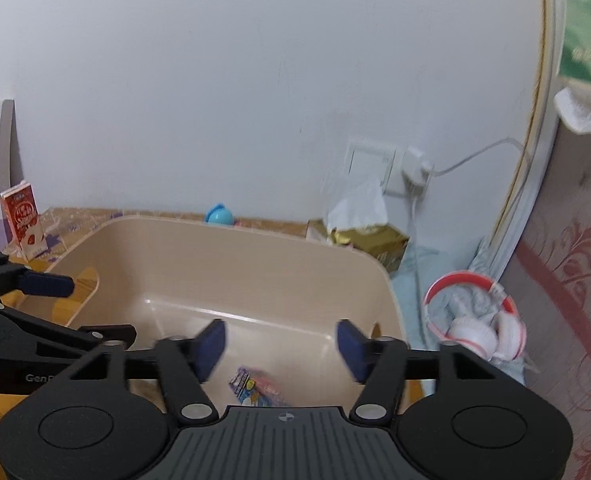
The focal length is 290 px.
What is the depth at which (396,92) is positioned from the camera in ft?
1.512

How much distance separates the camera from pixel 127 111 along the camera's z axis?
46.9 cm

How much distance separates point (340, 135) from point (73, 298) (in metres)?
0.511

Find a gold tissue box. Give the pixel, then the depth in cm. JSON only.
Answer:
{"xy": [367, 239], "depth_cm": 42.7}

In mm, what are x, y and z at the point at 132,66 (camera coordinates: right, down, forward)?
(-300, -333, 423)

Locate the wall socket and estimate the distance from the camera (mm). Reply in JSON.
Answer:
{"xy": [372, 161], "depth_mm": 529}

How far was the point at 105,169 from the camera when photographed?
1.733 feet

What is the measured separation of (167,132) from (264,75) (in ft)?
0.688

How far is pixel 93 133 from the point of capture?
48.4 centimetres

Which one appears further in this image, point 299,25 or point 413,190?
point 413,190

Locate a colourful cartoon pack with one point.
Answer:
[255,386]

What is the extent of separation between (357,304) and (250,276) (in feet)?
0.387

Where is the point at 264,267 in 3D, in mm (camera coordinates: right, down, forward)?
(-33, 29, 313)

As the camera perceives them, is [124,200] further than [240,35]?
Yes

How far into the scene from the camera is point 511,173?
0.526m

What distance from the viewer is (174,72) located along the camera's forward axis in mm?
439

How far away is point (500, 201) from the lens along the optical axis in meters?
0.560

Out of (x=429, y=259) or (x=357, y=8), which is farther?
(x=429, y=259)

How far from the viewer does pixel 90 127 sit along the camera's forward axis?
476 millimetres

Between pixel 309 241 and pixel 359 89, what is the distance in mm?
329

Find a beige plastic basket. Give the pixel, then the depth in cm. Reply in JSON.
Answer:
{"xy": [248, 237], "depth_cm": 29.9}
